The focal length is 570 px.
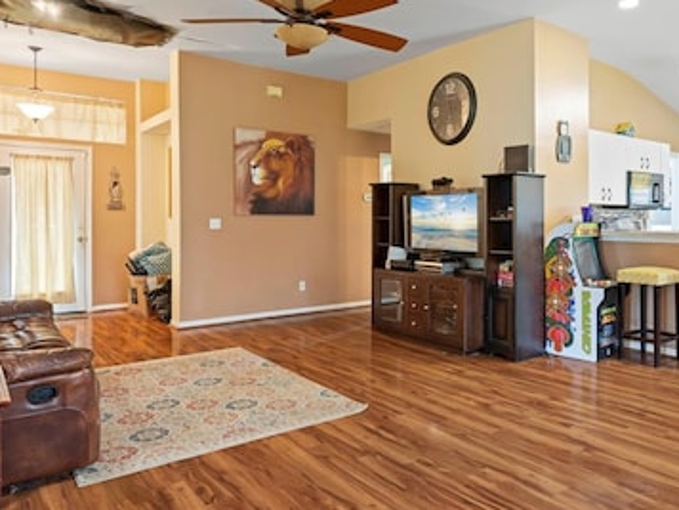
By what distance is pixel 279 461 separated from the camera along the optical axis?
3003 mm

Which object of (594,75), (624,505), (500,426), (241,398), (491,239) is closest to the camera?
(624,505)

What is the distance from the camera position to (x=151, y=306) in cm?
723

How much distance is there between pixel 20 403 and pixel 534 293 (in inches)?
145

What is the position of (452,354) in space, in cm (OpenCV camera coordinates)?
(103, 88, 503)

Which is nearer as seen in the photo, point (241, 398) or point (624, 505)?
point (624, 505)

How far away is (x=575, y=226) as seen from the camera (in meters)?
4.90

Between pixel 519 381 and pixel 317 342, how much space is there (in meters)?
2.16

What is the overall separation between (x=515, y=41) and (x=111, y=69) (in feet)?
16.3

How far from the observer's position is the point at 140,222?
8081 mm

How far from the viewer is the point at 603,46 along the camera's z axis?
17.7ft

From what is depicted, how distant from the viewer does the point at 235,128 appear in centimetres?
671

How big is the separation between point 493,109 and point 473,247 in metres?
1.31

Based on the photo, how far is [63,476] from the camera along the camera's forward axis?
3.01 metres

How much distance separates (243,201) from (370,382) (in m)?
3.29

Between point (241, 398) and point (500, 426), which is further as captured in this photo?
point (241, 398)

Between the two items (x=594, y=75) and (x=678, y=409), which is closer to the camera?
(x=678, y=409)

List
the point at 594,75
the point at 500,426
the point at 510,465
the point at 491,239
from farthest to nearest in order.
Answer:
the point at 594,75, the point at 491,239, the point at 500,426, the point at 510,465

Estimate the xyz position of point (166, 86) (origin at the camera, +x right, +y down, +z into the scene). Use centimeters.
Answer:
(-222, -225, 796)

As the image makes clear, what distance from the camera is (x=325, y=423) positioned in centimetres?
348

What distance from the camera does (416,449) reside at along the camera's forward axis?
3008 mm

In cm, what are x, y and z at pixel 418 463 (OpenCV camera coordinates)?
(41, 102, 284)

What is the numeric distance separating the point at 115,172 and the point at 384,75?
12.4 ft
